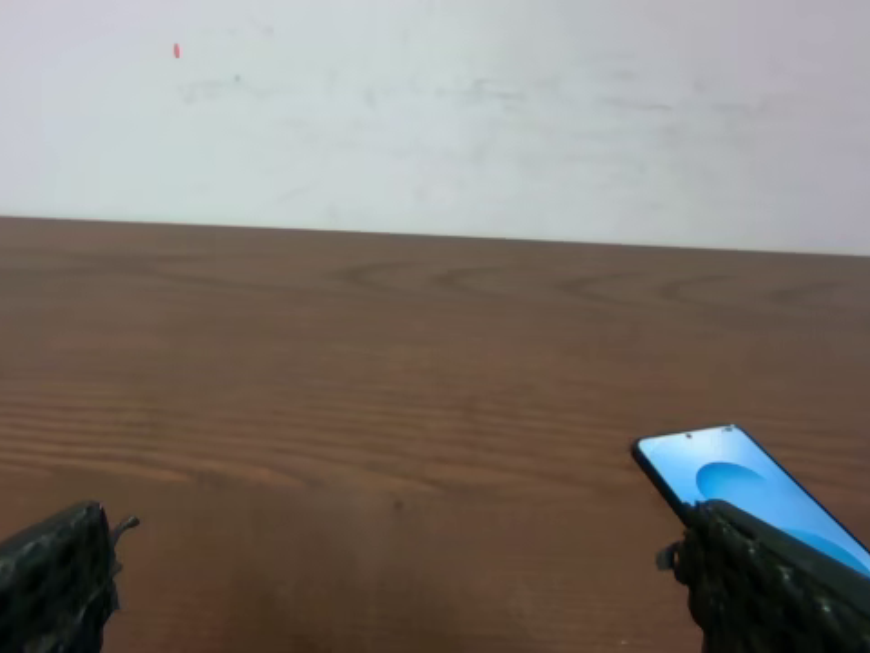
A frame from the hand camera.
What is the separation between the fingertips and the phone? I estimate 29.9 cm.
